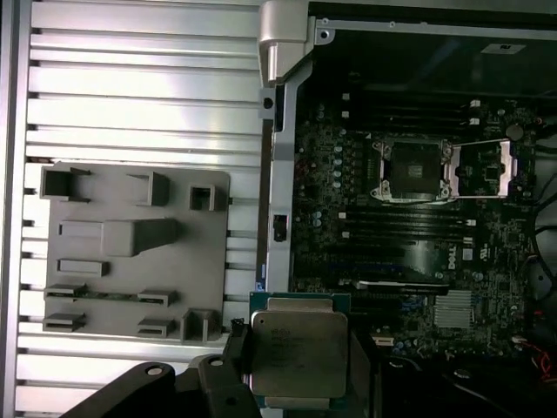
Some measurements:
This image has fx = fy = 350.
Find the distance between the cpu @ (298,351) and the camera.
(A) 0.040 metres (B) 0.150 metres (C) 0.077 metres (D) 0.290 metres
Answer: (B) 0.150 metres
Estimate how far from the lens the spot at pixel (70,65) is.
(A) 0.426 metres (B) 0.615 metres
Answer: (A) 0.426 metres
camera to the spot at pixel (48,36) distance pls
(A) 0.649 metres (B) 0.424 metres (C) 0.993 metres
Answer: (B) 0.424 metres
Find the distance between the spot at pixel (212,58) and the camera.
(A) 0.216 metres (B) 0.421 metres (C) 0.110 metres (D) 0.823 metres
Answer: (B) 0.421 metres
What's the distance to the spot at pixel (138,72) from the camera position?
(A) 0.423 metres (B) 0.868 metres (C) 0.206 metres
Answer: (A) 0.423 metres
